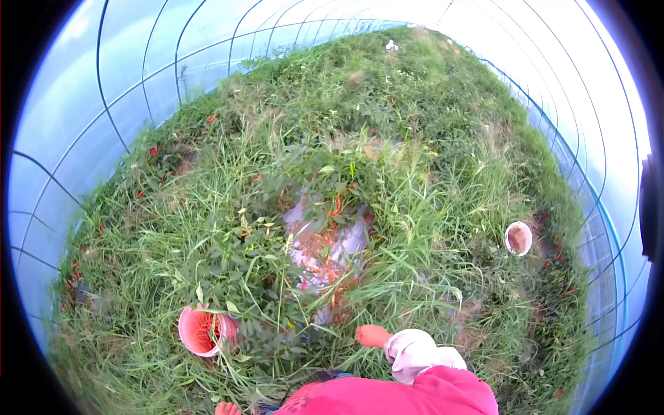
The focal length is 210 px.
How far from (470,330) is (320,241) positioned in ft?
4.325

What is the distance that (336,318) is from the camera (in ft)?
4.099

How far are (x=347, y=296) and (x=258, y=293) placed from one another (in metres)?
0.509

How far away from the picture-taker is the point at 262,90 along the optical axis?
6.531 feet

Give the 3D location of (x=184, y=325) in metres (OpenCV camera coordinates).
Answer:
(-0.806, 0.629, 0.805)

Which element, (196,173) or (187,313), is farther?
(196,173)

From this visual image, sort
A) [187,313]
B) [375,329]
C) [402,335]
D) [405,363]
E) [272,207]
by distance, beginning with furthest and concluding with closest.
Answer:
1. [272,207]
2. [187,313]
3. [375,329]
4. [402,335]
5. [405,363]

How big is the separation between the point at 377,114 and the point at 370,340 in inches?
78.10

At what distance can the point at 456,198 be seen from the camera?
1440mm

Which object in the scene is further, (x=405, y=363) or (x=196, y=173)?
(x=196, y=173)

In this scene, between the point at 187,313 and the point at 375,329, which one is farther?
the point at 187,313

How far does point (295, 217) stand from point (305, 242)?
0.775ft

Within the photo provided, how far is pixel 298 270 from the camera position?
1102 mm

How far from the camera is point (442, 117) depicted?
2.164 meters

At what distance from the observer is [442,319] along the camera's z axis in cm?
121.2

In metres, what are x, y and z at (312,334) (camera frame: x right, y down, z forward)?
(-0.127, 0.768, 1.137)

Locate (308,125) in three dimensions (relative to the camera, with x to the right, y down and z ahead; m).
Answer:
(-0.234, -0.768, 1.858)

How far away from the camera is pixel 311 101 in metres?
2.086

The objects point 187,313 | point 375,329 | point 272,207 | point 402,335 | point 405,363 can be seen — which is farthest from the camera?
point 272,207

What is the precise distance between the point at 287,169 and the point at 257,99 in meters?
1.116

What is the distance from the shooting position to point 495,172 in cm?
148.8

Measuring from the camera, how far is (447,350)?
33.6 centimetres

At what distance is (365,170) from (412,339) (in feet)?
3.808
